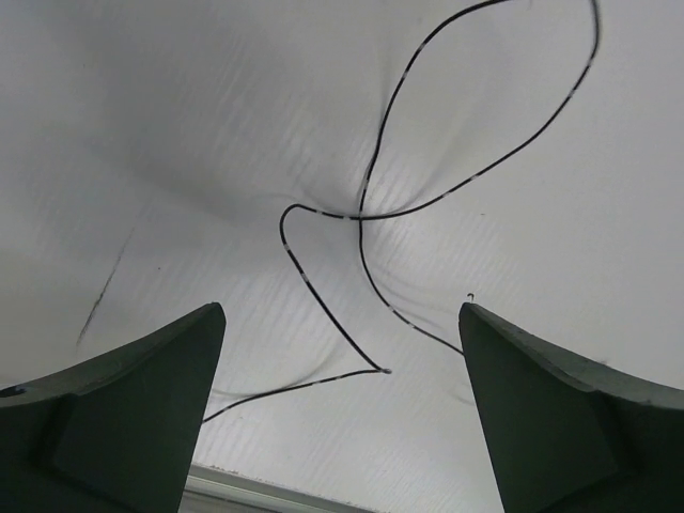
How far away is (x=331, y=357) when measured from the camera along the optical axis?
214 mm

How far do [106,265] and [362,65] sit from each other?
0.133 metres

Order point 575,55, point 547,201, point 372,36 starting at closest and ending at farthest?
point 372,36 → point 575,55 → point 547,201

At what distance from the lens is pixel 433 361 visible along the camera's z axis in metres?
0.229

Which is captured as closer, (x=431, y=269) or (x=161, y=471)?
(x=161, y=471)

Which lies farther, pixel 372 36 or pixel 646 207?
pixel 646 207

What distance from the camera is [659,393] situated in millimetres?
69

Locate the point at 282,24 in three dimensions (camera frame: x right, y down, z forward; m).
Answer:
(-0.018, -0.089, 0.154)

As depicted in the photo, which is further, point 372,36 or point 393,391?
point 393,391

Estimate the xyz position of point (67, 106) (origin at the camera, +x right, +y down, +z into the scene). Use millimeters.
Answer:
(-94, -56, 150)

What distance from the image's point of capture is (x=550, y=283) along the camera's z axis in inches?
8.89

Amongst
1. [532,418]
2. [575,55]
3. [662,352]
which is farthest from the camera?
[662,352]

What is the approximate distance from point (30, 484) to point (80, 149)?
5.09 inches

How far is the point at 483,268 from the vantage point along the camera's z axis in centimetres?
21.3

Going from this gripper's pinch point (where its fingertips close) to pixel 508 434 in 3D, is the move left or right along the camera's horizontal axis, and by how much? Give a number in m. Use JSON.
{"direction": "right", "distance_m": 0.046}

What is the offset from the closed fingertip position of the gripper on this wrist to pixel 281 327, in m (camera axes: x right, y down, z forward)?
(-0.022, 0.014, 0.052)

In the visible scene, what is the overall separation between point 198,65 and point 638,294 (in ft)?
0.873

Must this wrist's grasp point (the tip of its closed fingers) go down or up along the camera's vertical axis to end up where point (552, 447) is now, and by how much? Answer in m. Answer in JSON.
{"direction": "down", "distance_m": 0.019}

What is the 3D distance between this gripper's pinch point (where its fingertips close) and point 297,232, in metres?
0.049

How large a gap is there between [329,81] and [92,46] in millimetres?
84

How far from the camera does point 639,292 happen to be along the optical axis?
0.793 ft

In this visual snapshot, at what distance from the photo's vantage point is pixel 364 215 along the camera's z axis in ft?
0.619

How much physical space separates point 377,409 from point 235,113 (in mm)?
170

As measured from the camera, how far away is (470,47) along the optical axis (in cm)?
17.1

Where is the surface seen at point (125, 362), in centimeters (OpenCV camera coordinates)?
(-4.4, 2.1, 9.0)

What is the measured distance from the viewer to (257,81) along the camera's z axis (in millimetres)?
159

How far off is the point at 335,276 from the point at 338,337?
0.034 meters
